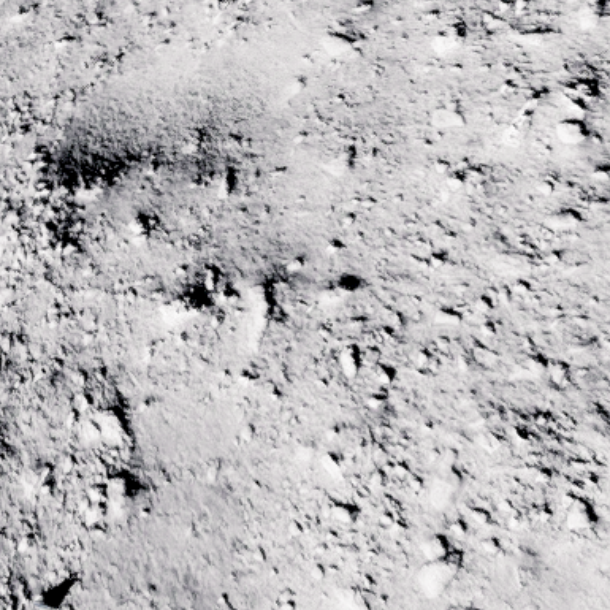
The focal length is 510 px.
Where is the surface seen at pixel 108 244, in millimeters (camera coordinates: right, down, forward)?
(-606, -175, 1732)

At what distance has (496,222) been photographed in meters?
1.13

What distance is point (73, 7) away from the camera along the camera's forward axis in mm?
2724

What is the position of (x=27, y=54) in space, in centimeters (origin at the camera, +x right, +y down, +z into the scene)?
(-125, -113, 270)

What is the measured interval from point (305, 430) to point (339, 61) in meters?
1.15

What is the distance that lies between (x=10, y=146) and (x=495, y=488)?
2329mm

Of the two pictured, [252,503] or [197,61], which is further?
[197,61]

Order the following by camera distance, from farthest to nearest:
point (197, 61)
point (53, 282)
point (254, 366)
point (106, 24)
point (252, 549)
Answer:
point (106, 24) → point (197, 61) → point (53, 282) → point (254, 366) → point (252, 549)

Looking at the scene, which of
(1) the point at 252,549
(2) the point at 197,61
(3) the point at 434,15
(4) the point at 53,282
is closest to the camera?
(1) the point at 252,549

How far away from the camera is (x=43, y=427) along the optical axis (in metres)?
1.51

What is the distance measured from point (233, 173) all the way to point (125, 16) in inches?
49.9

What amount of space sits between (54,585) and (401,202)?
50.1 inches

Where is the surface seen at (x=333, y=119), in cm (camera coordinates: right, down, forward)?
(9, -52, 154)

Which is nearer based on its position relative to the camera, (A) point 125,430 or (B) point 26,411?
(A) point 125,430

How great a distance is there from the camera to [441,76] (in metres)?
1.43

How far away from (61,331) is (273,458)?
88cm

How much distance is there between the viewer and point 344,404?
1.11 m

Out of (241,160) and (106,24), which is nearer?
(241,160)

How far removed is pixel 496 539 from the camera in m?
0.85

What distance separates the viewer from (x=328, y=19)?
1.78 meters

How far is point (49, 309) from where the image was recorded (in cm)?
172

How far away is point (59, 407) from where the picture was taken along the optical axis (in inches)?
59.5

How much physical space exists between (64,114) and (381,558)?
2.12 metres
